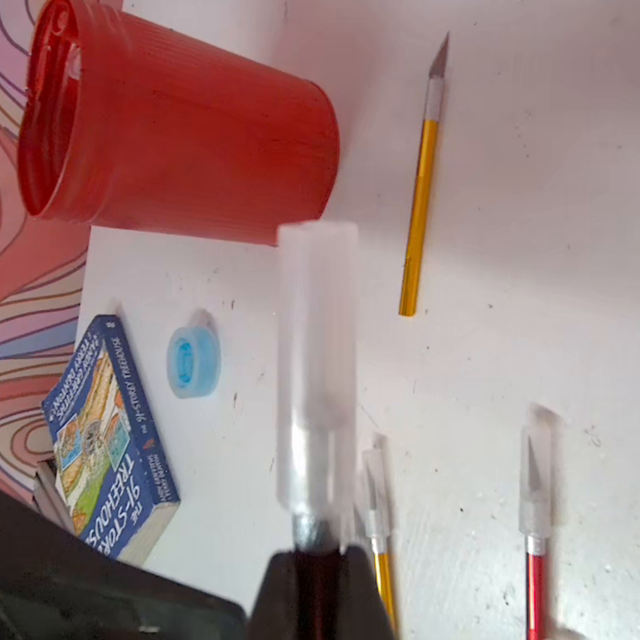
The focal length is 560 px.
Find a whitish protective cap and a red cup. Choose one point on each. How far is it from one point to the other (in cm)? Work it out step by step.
Whitish protective cap: pixel (315, 482), depth: about 9.8 cm
Red cup: pixel (172, 137), depth: about 26.7 cm
Difference in the image plane: about 11.6 cm
Depth difference = 26.7 - 9.8 = 16.9 cm
Total distance = sqrt(difference in the image plane^2 + depth difference^2) = sqrt(11.6^2 + 16.9^2) = 20.5 cm
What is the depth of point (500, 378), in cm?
25.3
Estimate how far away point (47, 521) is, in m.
0.141
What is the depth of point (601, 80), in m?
0.229
